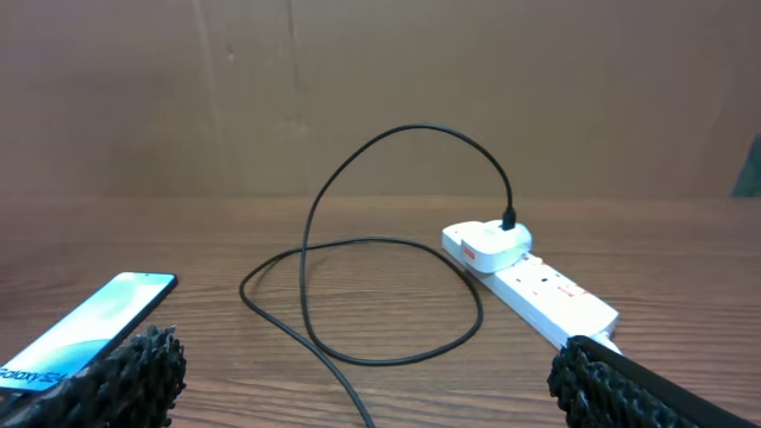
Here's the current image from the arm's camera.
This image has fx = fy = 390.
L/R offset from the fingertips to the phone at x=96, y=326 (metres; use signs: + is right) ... -0.267
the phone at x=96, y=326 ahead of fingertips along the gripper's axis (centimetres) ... 21.1
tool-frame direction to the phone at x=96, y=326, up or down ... down
